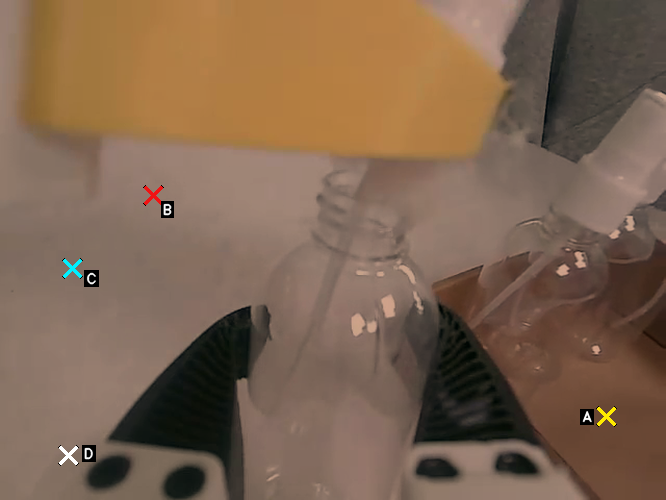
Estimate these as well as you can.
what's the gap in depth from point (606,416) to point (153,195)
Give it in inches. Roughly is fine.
3
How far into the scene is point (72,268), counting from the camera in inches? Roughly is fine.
10
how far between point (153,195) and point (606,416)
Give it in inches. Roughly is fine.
12
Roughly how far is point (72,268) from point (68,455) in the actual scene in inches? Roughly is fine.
4
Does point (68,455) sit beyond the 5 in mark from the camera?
Yes
